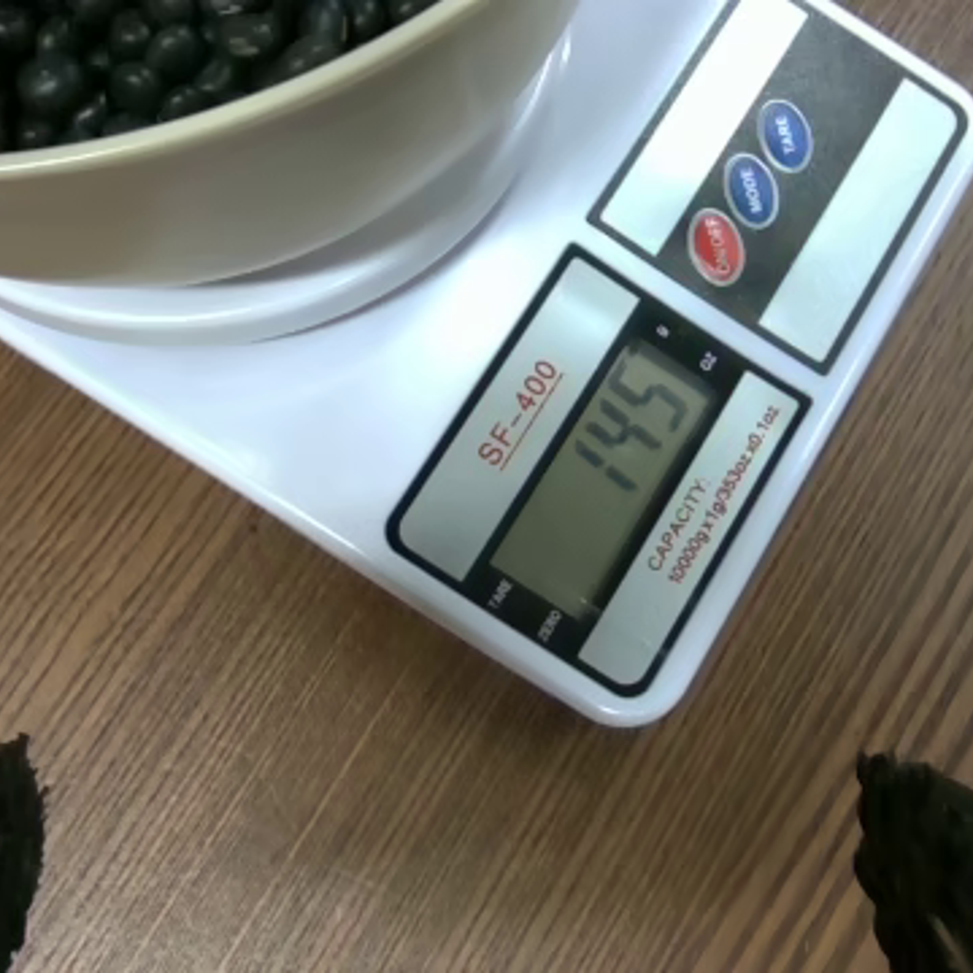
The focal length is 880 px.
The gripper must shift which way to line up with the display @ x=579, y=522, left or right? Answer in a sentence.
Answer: For alignment with the display @ x=579, y=522, the direction of travel is right.
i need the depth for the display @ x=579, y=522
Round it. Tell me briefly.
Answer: The depth of the display @ x=579, y=522 is 16 centimetres.
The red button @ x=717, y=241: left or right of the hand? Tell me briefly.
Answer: Measured against the claw, the red button @ x=717, y=241 lies right.
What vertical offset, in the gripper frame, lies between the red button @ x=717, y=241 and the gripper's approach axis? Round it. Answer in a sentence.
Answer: For the arm to point straight at the red button @ x=717, y=241, its up/down shift in the gripper's own frame is 4 centimetres up.
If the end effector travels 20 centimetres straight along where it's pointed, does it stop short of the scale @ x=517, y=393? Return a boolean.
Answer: False
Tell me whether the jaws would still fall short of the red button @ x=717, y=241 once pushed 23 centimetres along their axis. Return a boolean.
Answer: False
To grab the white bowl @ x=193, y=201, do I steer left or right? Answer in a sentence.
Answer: With the gripper as reference, the white bowl @ x=193, y=201 sits to the left.
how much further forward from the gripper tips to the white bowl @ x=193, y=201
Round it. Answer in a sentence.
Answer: The axial distance from the jaws to the white bowl @ x=193, y=201 is 3 centimetres.
